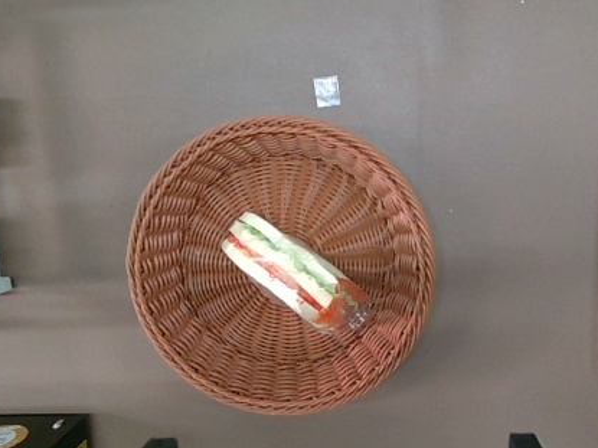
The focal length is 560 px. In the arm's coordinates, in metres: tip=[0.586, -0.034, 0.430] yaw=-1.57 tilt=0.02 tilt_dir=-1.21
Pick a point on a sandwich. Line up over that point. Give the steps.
Sandwich: pixel (299, 274)
Going straight down, the gripper lands at: (359, 225)
Error right in the image ~ -0.052 m
Error up in the image ~ -0.031 m
Image right, in the arm's axes = (cos(yaw), sin(yaw)) = (cos(-1.57), sin(-1.57)) = (0.001, -1.000)
Image up, in the arm's axes = (-sin(yaw), cos(yaw)) = (1.000, 0.001)
Move = error right * image right + error up * image up = -0.052 * (0.001, -1.000) + (-0.031) * (1.000, 0.001) = (-0.031, 0.052) m
Target = tip + move = (0.586, -0.034) + (-0.031, 0.052) = (0.555, 0.018) m
Length of the move = sqrt((-0.031)**2 + 0.052**2) = 0.061 m
Lined up already (within 0.02 m)? 0.061 >= 0.02, so no
